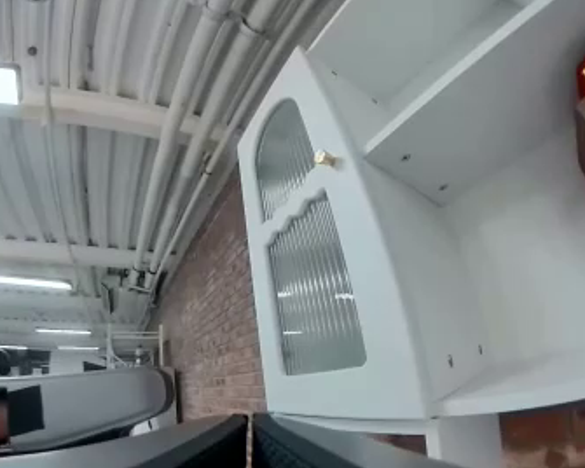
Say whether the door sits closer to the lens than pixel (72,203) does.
Yes.
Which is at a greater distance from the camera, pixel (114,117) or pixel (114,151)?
Pixel (114,151).
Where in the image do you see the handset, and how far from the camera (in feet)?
The camera can't see the handset from here.
